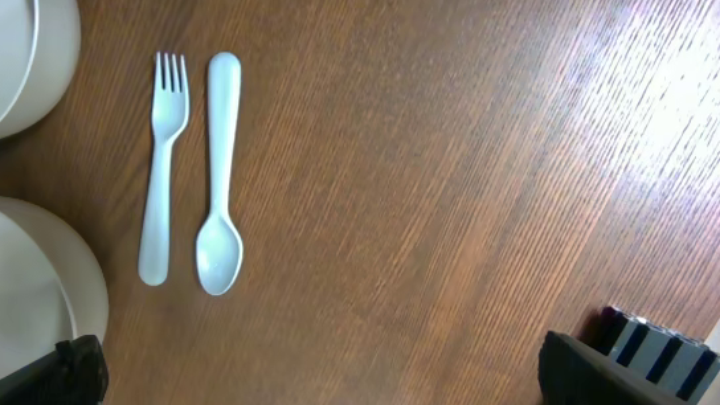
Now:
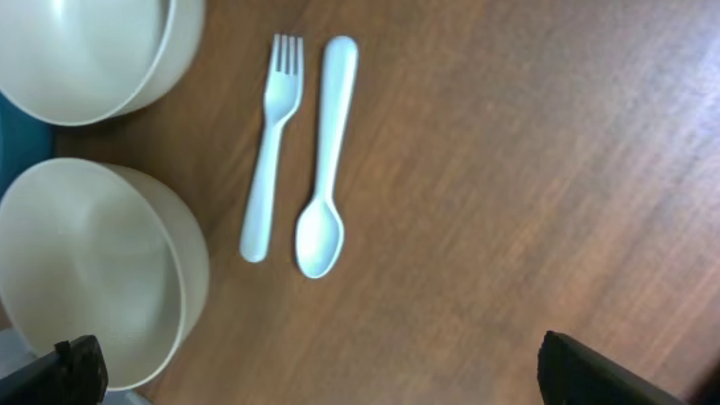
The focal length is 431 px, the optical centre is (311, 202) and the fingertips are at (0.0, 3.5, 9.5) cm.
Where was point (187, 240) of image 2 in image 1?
[76, 269]
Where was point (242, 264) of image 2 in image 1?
[143, 288]
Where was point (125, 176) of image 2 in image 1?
[0, 208]
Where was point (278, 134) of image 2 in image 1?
[169, 152]
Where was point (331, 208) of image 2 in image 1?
[228, 223]
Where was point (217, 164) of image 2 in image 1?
[109, 185]
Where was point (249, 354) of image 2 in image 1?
[159, 381]
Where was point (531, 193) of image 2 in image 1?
[414, 194]
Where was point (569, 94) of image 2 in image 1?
[438, 100]
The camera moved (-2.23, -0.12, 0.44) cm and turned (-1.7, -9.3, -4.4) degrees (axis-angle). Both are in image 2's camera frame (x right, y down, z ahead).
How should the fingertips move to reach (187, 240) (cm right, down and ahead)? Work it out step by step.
Match in image 1: (76, 269)
Lens distortion: small
Without the rotation = (76, 269) rotated by (1.7, 9.3, 4.4) degrees = (157, 237)
Shift in x = 157 − 187 = -30 px
Pixels from centre = 157 − 311 = -154 px
Depth = (focal length × move right − pixels from centre × move ahead) / shift = (431 × (-2.23) − (-154) × 0.44) / (-30) = (-961.13 − (-67.76)) / (-30) = -893.37 / (-30) = 29.8 cm
Right of the camera = (x − centre x) × depth / focal length = (187 − 311) × 29.8 / 431 = -8.6 cm
Down from the camera = (y − centre y) × depth / focal length = (240 − 202) × 29.8 / 431 = 2.6 cm
From the fingertips = (right, down, depth) − fingertips = (-8.6, 2.6, 29.8) − (0.0, 3.5, 9.5) = (-8.6, -0.9, 20.3) cm
Between the fingers? no
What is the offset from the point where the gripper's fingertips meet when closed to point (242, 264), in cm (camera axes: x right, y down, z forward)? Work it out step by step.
Match in image 1: (143, 288)
Lens distortion: small
Without the rotation = (143, 288) rotated by (1.7, 9.3, 4.4) degrees = (215, 261)
Shift in x = 215 − 242 = -27 px
Pixels from centre = 215 − 311 = -96 px
Depth = (focal length × move right − pixels from centre × move ahead) / shift = (431 × (-2.23) − (-96) × 0.44) / (-27) = (-961.13 − (-42.24)) / (-27) = -918.89 / (-27) = 34.0 cm
Right of the camera = (x − centre x) × depth / focal length = (242 − 311) × 34.0 / 431 = -5.4 cm
Down from the camera = (y − centre y) × depth / focal length = (264 − 202) × 34.0 / 431 = 4.9 cm
From the fingertips = (right, down, depth) − fingertips = (-5.4, 4.9, 34.0) − (0.0, 3.5, 9.5) = (-5.4, 1.4, 24.5) cm
Between the fingers? no
